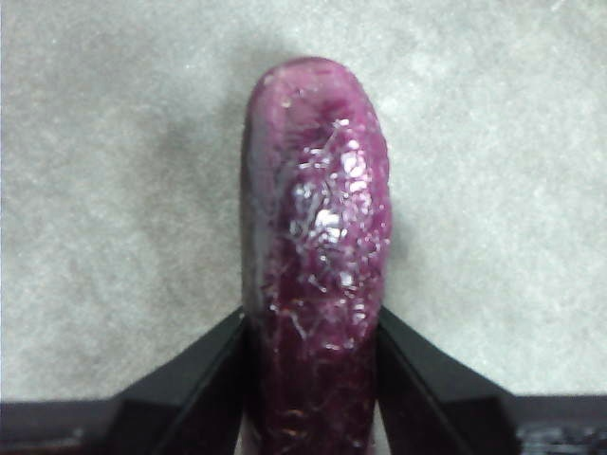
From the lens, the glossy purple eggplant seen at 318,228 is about 96 millimetres away.
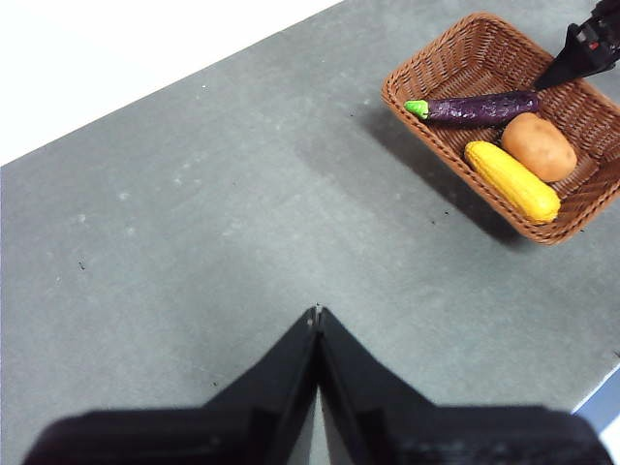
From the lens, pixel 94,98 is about 745 millimetres away.
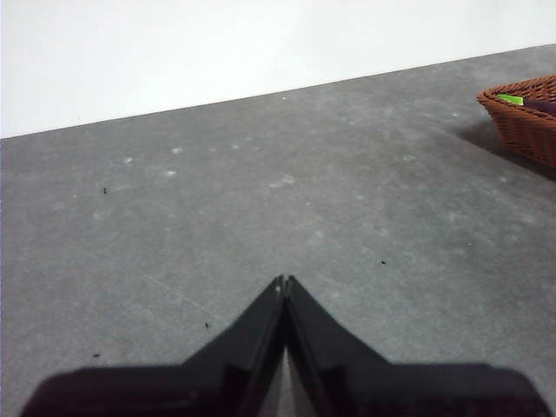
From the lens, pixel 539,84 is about 499 millimetres away.
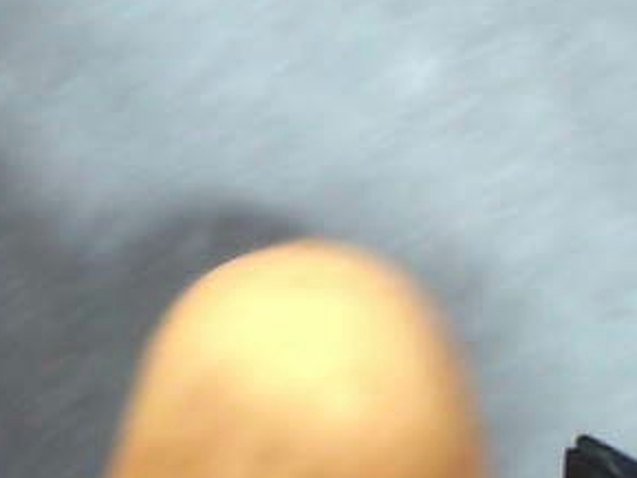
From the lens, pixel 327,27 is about 210 millimetres away.
